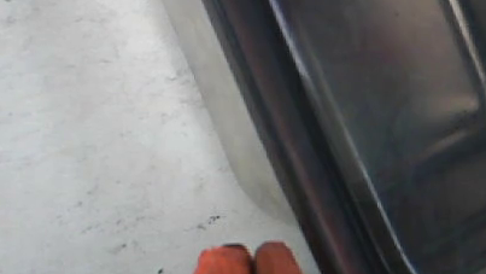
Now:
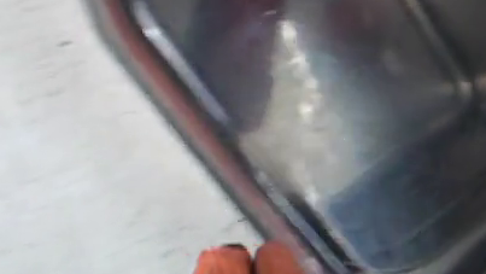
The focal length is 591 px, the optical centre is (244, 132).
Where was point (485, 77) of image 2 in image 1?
out of view
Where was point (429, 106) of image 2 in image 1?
[451, 117]
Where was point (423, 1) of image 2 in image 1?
out of view
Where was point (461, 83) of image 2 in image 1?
out of view
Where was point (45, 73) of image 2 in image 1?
out of view
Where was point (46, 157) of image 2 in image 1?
out of view
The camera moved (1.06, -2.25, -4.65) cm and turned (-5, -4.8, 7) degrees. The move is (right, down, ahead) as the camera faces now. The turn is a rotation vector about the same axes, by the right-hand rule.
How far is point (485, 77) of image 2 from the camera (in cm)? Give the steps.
Same point in image 1: out of view, so can't triangulate
Depth by eye ≈ 25.7 cm
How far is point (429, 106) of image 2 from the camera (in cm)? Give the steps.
Same point in image 1: (451, 117)
Lens distortion: small
Corrected for the turn = (451, 117) rotated by (5, 4.8, -7) degrees = (503, 34)
Disparity in x = 503 - 429 = 74 px
Pixels from centre = 503 - 244 = 259 px
Depth = (focal length · move right - pixels from centre · move ahead) / disparity = (591 · 1.06 - 259 · (-4.65)) / 74 = (626.46 - (-1204.35)) / 74 = 1830.81 / 74 = 24.7 cm
